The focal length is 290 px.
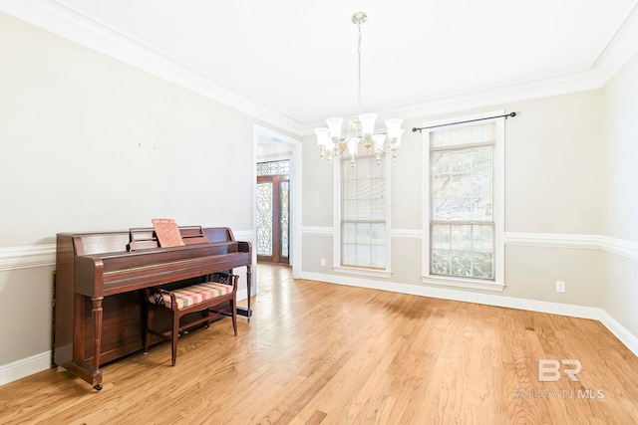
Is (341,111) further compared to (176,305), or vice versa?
(341,111)

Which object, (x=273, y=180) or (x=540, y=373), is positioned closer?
(x=540, y=373)

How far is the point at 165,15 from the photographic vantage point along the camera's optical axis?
2305 millimetres

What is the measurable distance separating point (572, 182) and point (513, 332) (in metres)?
1.91

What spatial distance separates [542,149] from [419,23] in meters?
2.32

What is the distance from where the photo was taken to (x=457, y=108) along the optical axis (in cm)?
394

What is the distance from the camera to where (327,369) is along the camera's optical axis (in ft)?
7.23

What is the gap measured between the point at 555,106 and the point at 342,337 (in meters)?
3.63

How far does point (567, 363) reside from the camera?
229 cm

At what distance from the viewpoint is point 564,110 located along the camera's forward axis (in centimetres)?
337

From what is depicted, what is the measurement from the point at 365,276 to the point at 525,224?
7.54ft

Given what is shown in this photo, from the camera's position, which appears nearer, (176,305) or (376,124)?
(176,305)

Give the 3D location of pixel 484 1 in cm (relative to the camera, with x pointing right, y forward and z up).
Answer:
(124, 215, 158)

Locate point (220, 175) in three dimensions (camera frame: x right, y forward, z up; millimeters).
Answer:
(-1249, 3648, 469)

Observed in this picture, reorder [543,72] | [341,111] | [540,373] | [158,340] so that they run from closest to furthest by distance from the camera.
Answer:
[540,373] < [158,340] < [543,72] < [341,111]

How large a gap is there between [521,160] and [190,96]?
4.07 m

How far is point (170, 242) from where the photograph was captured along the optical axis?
8.52ft

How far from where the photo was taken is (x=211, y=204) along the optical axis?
11.6 ft

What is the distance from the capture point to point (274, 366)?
2.24m

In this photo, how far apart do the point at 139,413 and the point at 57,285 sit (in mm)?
1227

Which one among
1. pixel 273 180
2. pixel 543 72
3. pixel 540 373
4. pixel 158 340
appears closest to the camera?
pixel 540 373

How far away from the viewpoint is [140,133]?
2.80 meters

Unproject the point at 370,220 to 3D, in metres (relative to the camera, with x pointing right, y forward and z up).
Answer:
(0.84, 4.67, -0.13)
